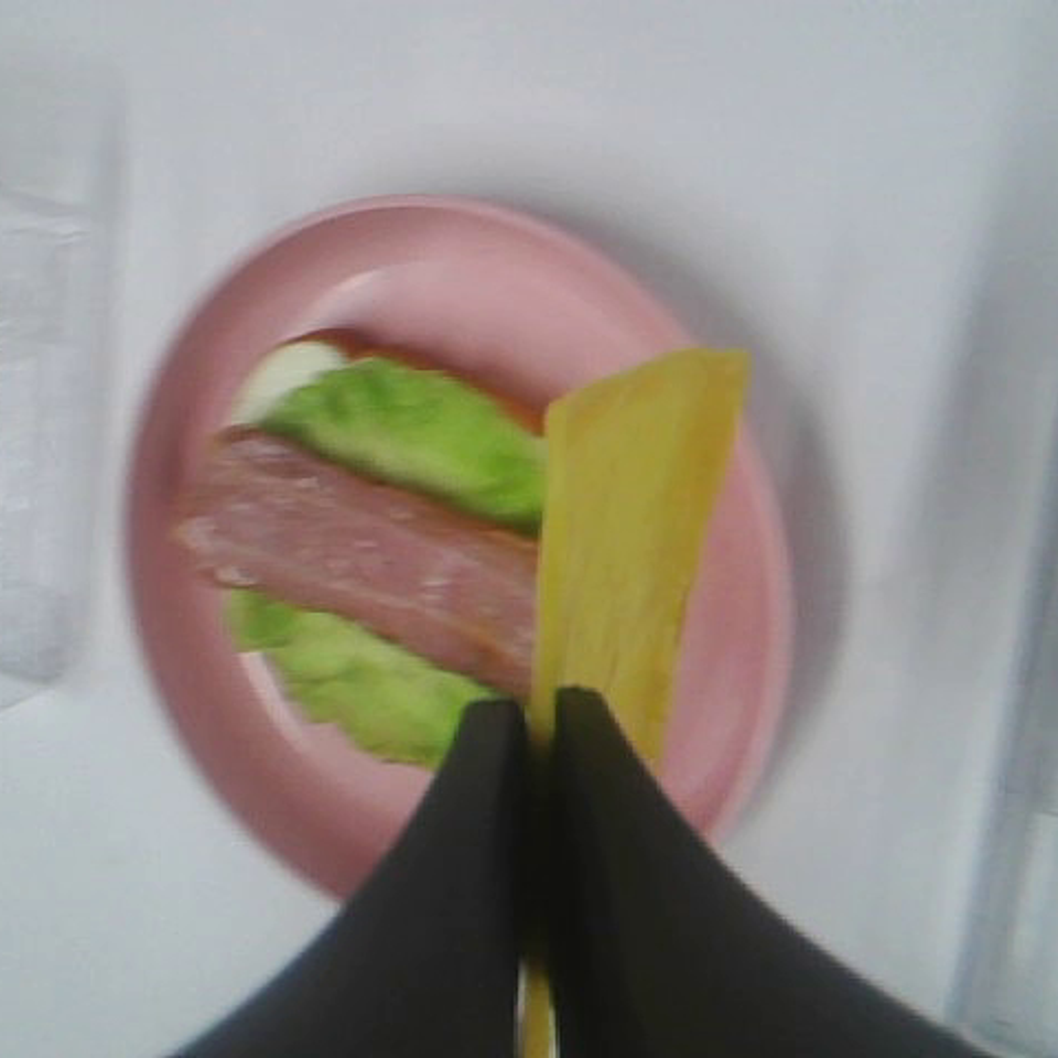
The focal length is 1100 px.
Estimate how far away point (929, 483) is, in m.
0.282
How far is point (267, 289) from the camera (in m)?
0.327
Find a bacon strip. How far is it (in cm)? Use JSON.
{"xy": [285, 523], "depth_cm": 31.7}
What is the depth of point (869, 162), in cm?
28.2
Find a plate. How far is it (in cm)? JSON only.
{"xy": [477, 285], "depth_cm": 31.4}
